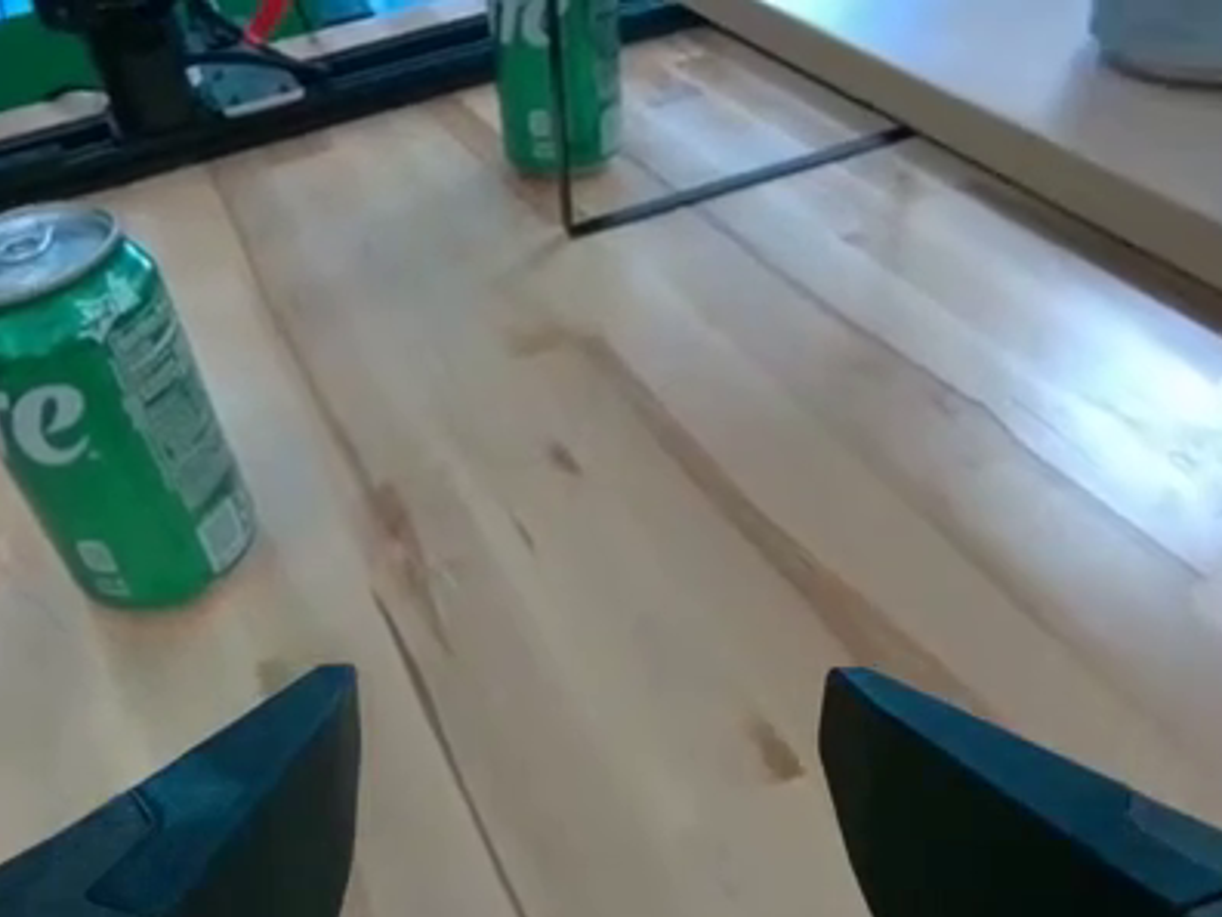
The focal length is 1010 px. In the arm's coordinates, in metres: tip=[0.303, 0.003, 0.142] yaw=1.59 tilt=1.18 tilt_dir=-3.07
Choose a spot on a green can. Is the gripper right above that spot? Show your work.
Green can: pixel (57, 334)
Where the gripper would land: below the picture
Error right in the picture ≈ -0.141 m
Error up in the picture ≈ 0.166 m
Picture right, in the arm's axes = (cos(yaw), sin(yaw)) = (cos(1.59), sin(1.59)) = (-0.019, 1.000)
Picture up, in the arm's axes = (-sin(yaw), cos(yaw)) = (-1.000, -0.019)
Move = error right · picture right + error up · picture up = -0.141 · (-0.019, 1.000) + 0.166 · (-1.000, -0.019) = (-0.163, -0.144) m
Goal = tip + move = (0.303, 0.003) + (-0.163, -0.144) = (0.140, -0.141) m
Distance to move = √((-0.163)² + (-0.144)²) = 0.217 m
Lined up (within 0.02 m)? 0.217 ≥ 0.02, so no
